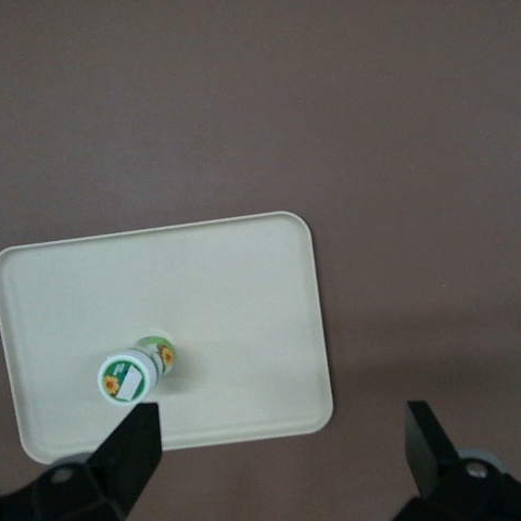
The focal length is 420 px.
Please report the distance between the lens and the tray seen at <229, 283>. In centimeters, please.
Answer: roughly 50 cm
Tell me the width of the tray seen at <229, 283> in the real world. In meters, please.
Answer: roughly 0.27 m
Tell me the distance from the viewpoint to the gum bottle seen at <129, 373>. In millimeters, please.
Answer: roughly 407 mm
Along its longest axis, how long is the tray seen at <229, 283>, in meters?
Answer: roughly 0.39 m
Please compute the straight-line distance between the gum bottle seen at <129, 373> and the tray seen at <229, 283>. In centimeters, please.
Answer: roughly 15 cm
